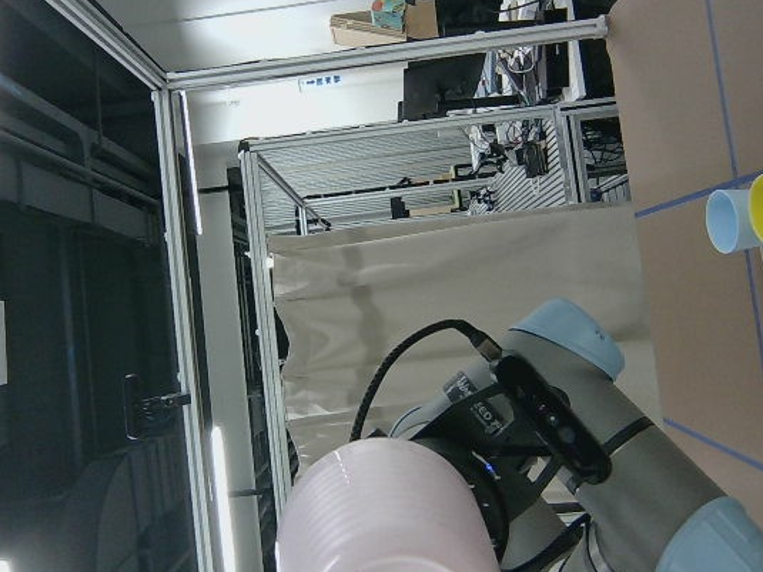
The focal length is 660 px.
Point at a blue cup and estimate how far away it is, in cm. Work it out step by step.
Position in the image: (729, 226)
Endpoints: (723, 190), (737, 250)
Span in pixels = √((737 - 723)² + (250 - 190)²) = 62 px
True span ≈ 7.2 cm
Depth = focal length · true span / span in pixels = 660 · 7.2 / 62 = 76.6 cm
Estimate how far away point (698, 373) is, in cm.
108.4
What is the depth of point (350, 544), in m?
0.244
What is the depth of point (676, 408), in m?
1.188
